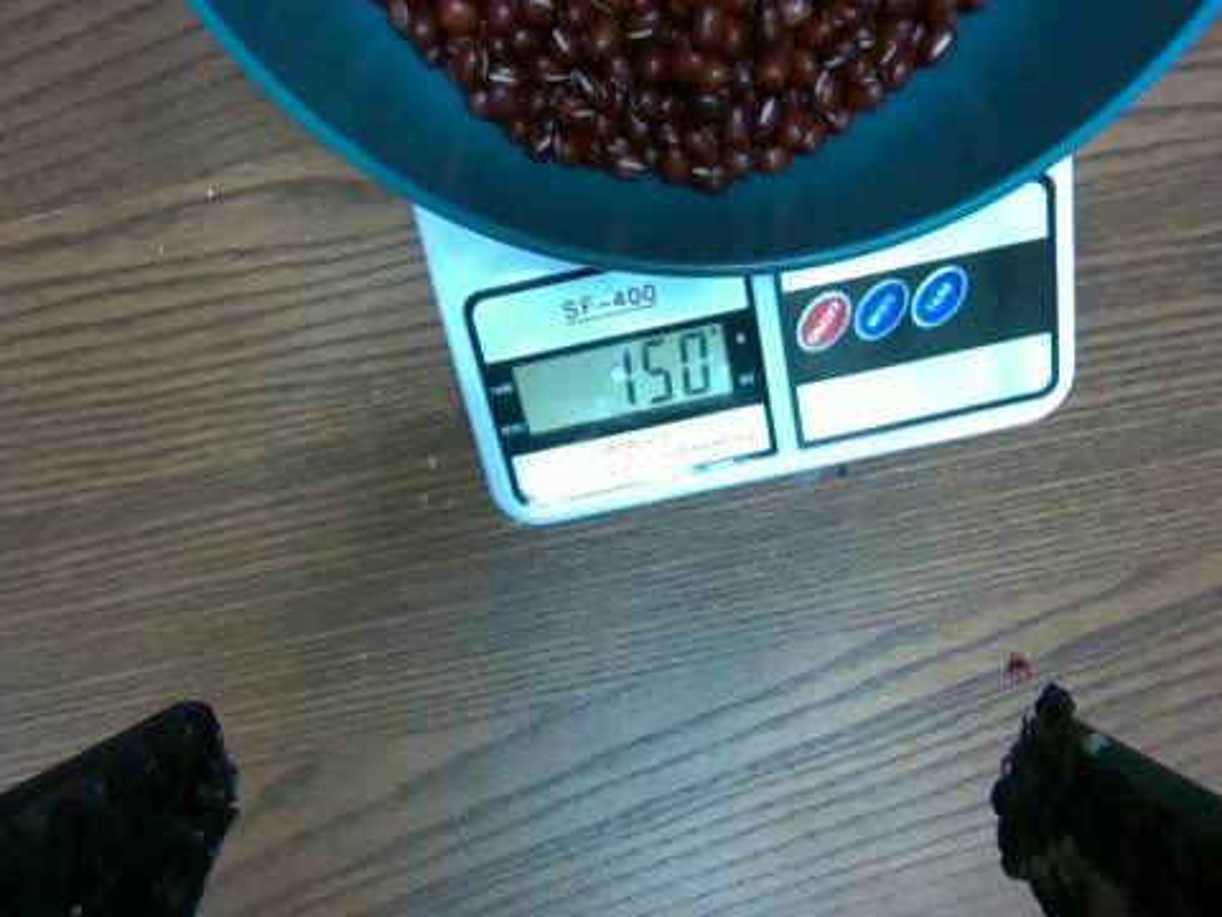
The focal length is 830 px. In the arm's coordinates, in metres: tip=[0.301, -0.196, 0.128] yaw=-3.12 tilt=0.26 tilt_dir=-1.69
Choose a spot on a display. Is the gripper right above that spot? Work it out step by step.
Display: pixel (663, 370)
Going straight down, the gripper lands at: (614, 497)
Error right in the image ≈ 0.012 m
Error up in the image ≈ 0.034 m
Image right, in the arm's axes = (cos(yaw), sin(yaw)) = (cos(-3.12), sin(-3.12)) = (-1.000, -0.022)
Image up, in the arm's axes = (-sin(yaw), cos(yaw)) = (0.022, -1.000)
Move = error right × image right + error up × image up = 0.012 × (-1.000, -0.022) + 0.034 × (0.022, -1.000) = (-0.011, -0.034) m
Target = tip + move = (0.301, -0.196) + (-0.011, -0.034) = (0.290, -0.230) m
Length of the move = √((-0.011)² + (-0.034)²) = 0.036 m
Lined up (within 0.02 m)? 0.036 ≥ 0.02, so no
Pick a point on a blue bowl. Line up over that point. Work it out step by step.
Blue bowl: pixel (1052, 64)
Going straight down, the gripper lands at: (614, 497)
Error right in the image ≈ 0.070 m
Error up in the image ≈ 0.090 m
Image right, in the arm's axes = (cos(yaw), sin(yaw)) = (cos(-3.12), sin(-3.12)) = (-1.000, -0.022)
Image up, in the arm's axes = (-sin(yaw), cos(yaw)) = (0.022, -1.000)
Move = error right × image right + error up × image up = 0.070 × (-1.000, -0.022) + 0.090 × (0.022, -1.000) = (-0.068, -0.092) m
Target = tip + move = (0.301, -0.196) + (-0.068, -0.092) = (0.233, -0.288) m
Length of the move = √((-0.068)² + (-0.092)²) = 0.114 m
Lined up before the move (within 0.02 m)? 0.114 ≥ 0.02, so no
